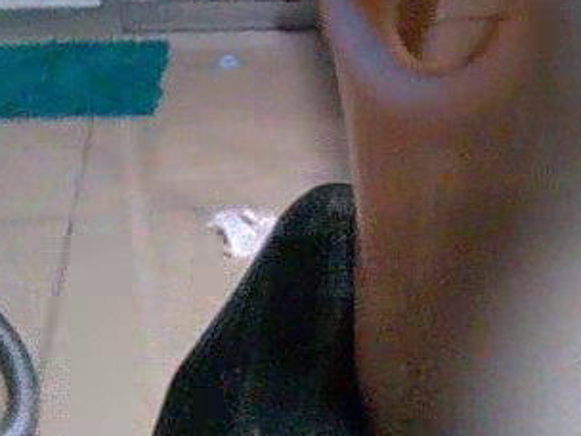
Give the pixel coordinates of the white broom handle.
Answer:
(530, 65)

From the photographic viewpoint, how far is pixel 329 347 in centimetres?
6.1

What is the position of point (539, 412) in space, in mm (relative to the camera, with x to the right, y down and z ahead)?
(18, 14, 55)

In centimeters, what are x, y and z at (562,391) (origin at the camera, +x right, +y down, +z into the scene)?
(1.9, 1.2, 5.5)

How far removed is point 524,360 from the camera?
53 mm

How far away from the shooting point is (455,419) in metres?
0.06

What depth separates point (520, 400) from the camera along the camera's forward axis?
0.180ft

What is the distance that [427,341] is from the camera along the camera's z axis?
5.5 centimetres

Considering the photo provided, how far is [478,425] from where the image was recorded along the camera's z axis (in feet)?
0.19

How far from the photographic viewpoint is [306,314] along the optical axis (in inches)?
2.50

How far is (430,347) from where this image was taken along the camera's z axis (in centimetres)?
5.5
